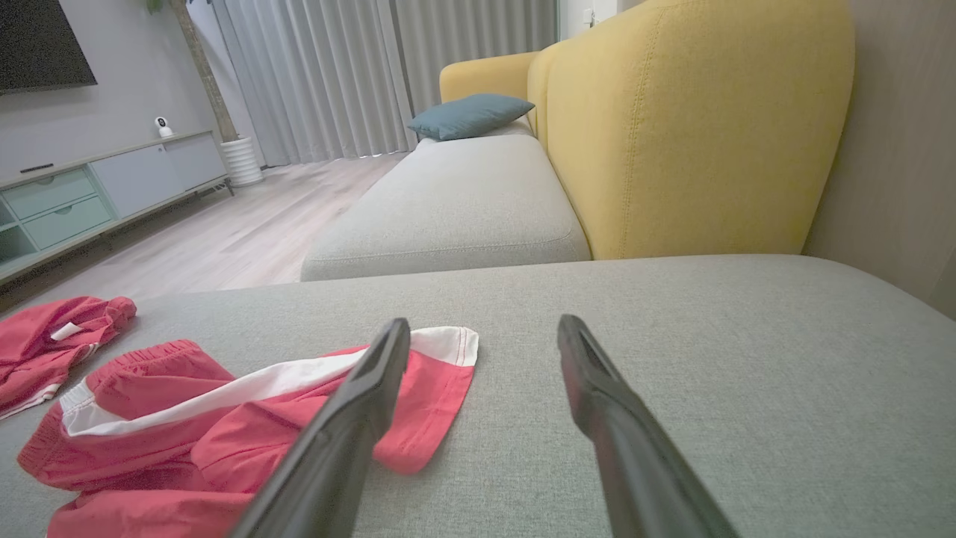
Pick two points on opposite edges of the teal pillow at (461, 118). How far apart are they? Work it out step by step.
Real span: about 53.7 cm
Endpoints: (416, 132), (525, 101)
Span in the image = sqrt((525 - 416)^2 + (132 - 101)^2) = 113 px
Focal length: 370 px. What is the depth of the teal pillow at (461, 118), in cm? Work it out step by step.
Distance from the camera = focal length * real span / span in the image = 370 * 53.7 / 113 = 175.8 cm
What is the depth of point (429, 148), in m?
1.445
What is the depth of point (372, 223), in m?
0.747
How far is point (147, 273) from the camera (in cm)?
168.9
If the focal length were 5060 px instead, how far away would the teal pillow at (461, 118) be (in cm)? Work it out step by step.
Distance from the camera = focal length * real span / span in the image = 5060 * 53.7 / 113 = 2404.6 cm
